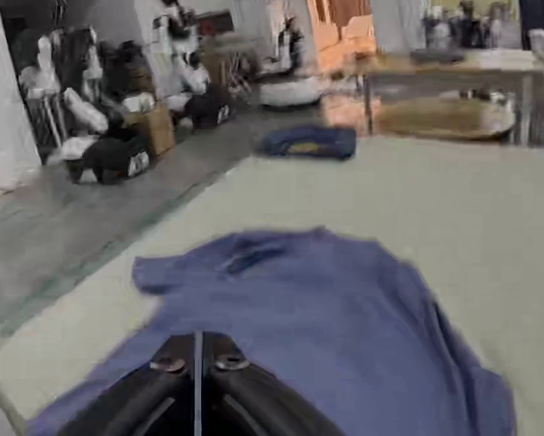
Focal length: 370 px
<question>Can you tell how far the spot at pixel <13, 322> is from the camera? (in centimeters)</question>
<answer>Somewhere near 128.9 cm.</answer>
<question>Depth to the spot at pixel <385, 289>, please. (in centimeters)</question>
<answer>The camera is 51.6 cm from the spot at pixel <385, 289>.</answer>
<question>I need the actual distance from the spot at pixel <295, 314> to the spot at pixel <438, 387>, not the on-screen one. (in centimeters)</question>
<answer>They're about 21.4 cm apart.</answer>
